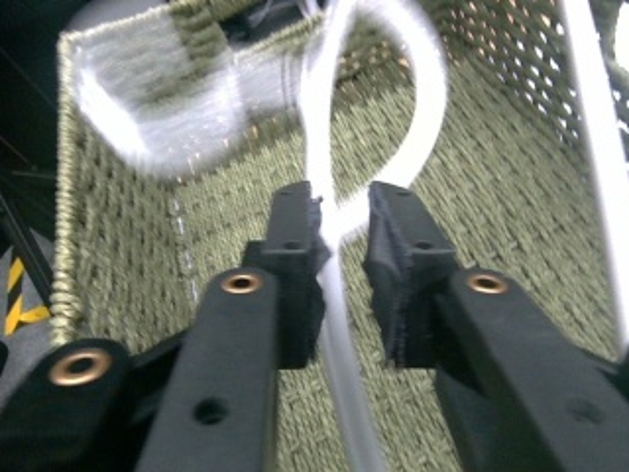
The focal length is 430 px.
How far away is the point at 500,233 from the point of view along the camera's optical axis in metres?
0.249

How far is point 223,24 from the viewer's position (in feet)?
0.951

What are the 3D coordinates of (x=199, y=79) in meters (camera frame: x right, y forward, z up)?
(-0.083, 0.306, 0.112)

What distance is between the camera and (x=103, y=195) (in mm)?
217

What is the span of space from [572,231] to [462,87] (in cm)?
13.7

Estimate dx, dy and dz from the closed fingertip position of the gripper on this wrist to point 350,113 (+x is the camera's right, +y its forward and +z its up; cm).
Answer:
(2.4, 22.9, 9.2)

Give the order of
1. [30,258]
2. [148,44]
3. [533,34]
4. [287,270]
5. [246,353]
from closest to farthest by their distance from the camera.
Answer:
[246,353] → [287,270] → [533,34] → [148,44] → [30,258]

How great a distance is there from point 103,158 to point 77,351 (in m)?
0.198

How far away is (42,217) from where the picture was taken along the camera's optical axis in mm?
1095

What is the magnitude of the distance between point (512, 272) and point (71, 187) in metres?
0.225

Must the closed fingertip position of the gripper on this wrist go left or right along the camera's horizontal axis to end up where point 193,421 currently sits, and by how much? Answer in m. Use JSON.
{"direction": "left", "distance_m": 0.019}

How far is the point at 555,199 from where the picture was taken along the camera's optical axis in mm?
251

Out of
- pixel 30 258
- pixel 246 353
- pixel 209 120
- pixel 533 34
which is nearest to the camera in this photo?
pixel 246 353

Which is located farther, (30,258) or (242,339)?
(30,258)

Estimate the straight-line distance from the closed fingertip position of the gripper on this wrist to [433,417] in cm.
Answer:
14.8

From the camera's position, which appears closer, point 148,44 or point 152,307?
point 152,307

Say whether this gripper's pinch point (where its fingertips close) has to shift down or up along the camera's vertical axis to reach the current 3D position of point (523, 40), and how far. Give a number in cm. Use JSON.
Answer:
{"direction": "up", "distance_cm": 11.3}

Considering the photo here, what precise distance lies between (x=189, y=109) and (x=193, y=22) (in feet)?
0.208

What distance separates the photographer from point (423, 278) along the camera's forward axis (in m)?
0.082

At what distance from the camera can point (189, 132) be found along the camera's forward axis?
1.084 feet

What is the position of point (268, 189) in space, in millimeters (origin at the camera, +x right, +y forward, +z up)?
(-34, 310, 34)

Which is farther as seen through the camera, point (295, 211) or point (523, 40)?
point (523, 40)

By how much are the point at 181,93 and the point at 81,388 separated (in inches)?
11.30

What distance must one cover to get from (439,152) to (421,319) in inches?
8.98

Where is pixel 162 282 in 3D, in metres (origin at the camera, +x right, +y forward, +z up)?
(-0.089, 0.248, -0.027)

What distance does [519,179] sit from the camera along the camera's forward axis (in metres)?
0.264

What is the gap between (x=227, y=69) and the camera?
0.308 m
